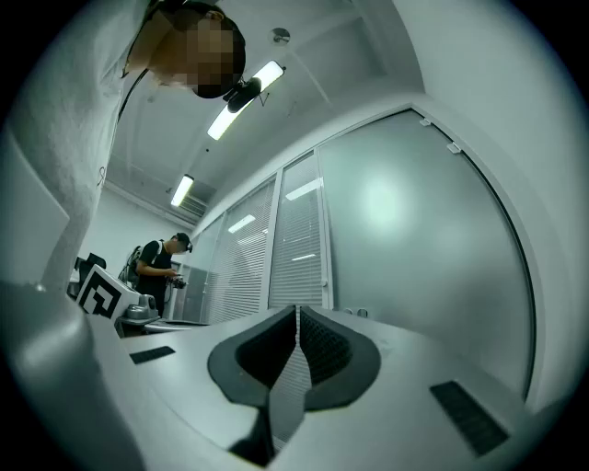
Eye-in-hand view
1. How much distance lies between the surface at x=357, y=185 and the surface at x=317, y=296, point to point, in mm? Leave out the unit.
661
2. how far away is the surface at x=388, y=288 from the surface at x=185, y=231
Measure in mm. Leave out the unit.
5472
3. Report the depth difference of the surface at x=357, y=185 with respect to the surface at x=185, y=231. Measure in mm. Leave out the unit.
-3278
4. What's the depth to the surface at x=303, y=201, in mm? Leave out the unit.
1005
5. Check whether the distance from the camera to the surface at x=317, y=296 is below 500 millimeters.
no
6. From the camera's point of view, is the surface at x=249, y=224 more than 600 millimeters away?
yes
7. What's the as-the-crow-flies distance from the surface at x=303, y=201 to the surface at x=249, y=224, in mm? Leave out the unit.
708
